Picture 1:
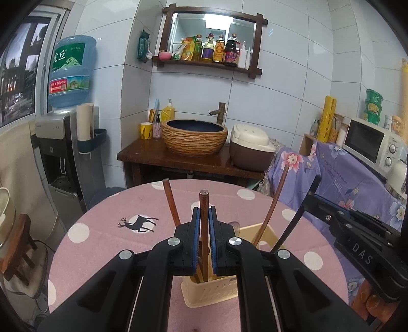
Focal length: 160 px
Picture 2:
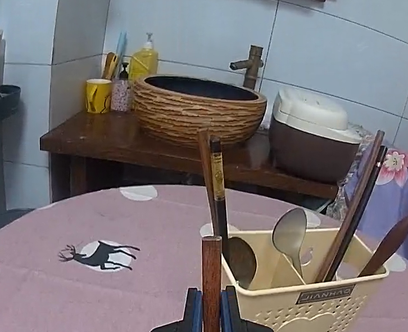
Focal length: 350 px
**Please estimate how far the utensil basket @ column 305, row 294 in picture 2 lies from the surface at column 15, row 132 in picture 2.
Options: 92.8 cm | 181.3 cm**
92.8 cm

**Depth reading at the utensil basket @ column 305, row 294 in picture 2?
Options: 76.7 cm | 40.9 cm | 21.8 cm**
21.8 cm

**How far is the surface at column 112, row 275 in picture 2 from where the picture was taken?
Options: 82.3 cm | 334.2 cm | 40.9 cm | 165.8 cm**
40.9 cm

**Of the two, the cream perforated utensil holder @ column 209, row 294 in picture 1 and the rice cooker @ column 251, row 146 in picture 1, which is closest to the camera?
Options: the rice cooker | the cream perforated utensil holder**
the cream perforated utensil holder

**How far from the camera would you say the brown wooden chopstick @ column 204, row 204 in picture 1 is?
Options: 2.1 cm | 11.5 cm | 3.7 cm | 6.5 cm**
11.5 cm

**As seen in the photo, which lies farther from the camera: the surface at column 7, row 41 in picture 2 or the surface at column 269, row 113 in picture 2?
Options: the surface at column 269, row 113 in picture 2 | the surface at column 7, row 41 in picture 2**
the surface at column 269, row 113 in picture 2

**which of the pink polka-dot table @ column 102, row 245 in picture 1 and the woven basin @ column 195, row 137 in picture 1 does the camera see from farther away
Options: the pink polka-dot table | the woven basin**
the woven basin

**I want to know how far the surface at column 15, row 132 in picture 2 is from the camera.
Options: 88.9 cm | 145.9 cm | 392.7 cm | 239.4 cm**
88.9 cm

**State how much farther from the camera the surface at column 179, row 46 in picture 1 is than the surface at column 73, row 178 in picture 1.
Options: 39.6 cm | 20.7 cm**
20.7 cm

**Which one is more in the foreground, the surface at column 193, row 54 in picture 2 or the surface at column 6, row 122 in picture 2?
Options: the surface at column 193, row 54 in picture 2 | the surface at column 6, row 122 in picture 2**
the surface at column 6, row 122 in picture 2

